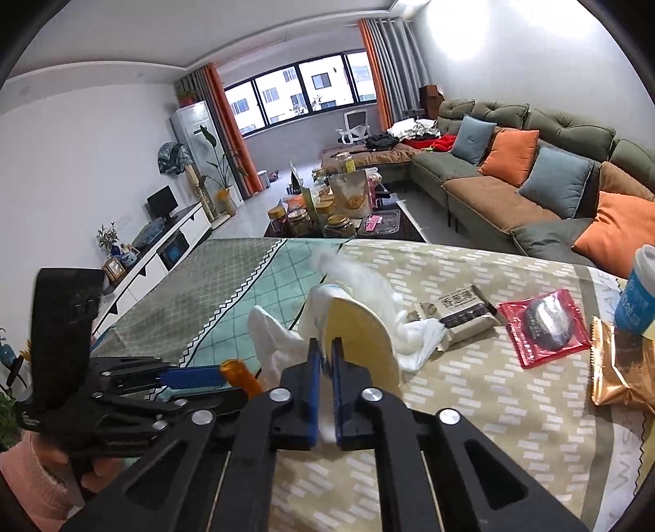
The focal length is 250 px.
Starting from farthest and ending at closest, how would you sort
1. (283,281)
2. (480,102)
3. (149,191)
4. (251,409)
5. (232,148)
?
(232,148)
(149,191)
(480,102)
(283,281)
(251,409)

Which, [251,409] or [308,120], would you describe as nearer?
[251,409]

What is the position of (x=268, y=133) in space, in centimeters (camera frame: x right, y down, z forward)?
(-100.7, -271.2, 395.7)

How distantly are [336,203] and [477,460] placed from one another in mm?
1070

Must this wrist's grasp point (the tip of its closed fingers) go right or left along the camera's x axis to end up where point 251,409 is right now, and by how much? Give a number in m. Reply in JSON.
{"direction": "left", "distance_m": 0.024}

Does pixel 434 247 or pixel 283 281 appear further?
pixel 283 281

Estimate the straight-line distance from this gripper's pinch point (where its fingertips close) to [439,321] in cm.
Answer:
9.7

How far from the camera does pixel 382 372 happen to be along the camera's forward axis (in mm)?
135

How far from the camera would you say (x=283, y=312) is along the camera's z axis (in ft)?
0.785

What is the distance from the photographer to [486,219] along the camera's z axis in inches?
37.23

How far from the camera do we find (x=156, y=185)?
7.463 feet

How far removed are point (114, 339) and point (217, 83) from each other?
12.711ft

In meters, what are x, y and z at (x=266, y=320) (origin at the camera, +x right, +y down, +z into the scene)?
(-0.037, 0.025, 0.159)

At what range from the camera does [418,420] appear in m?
0.068

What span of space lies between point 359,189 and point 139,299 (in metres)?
1.762

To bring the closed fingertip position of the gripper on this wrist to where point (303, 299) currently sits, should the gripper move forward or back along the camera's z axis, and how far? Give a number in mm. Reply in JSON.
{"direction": "forward", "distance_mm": 118}

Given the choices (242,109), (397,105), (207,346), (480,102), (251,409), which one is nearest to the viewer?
(251,409)

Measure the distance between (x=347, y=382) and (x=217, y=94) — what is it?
13.074 ft

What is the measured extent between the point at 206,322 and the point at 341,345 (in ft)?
0.644

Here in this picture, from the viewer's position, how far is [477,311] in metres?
0.168

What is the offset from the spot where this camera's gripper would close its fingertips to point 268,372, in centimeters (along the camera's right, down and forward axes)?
(-3.9, 2.6, 3.4)

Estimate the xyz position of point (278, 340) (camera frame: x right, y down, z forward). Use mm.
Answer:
(-28, 38, 155)

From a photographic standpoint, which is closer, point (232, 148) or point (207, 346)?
point (207, 346)

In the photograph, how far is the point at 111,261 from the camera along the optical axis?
1482 millimetres

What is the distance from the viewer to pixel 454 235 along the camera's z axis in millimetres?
1461

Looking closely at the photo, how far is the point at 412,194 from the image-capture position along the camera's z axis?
6.757ft

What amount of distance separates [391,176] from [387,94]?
1693mm
